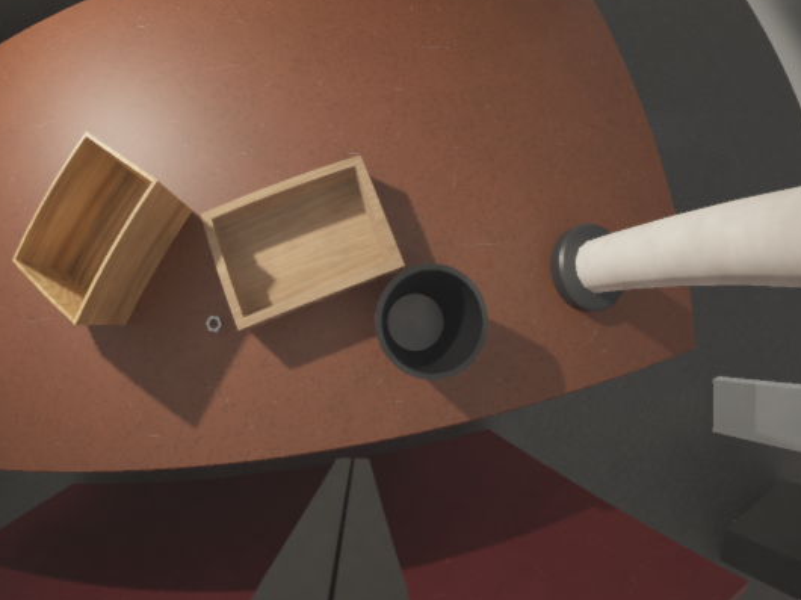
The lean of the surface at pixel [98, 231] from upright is 90°.
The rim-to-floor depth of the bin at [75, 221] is 78 mm.
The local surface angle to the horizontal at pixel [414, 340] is 1°.
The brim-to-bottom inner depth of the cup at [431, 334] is 62 mm.
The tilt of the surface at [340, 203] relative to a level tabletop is 0°.
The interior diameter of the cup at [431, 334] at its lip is 76 mm.
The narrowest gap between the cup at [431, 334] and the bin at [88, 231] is 186 mm.
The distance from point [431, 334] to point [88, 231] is 350 mm.
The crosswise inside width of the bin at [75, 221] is 91 mm.
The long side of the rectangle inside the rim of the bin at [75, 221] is 119 mm.
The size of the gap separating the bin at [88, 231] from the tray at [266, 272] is 26 mm.
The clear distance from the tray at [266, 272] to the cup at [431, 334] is 9 mm.
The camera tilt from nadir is 10°.
